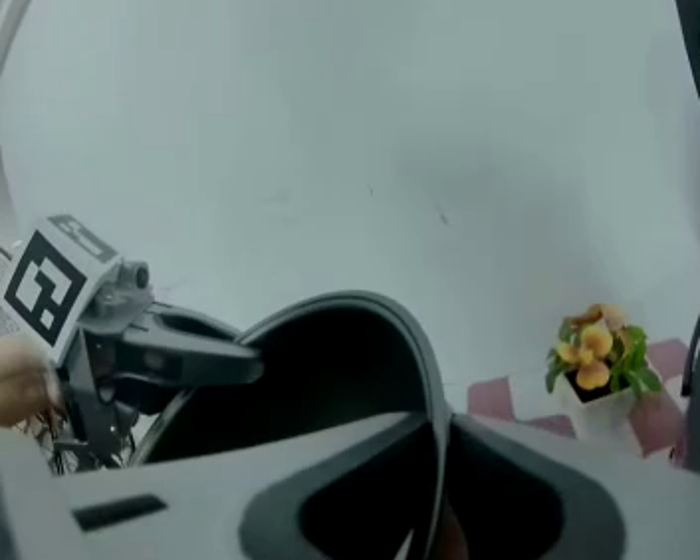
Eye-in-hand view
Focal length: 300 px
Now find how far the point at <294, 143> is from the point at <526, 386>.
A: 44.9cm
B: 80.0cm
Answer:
A
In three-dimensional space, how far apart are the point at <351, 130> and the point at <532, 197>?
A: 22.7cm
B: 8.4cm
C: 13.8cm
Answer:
A
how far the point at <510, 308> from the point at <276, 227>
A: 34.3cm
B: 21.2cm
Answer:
A
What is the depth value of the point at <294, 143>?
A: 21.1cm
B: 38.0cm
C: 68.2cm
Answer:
B
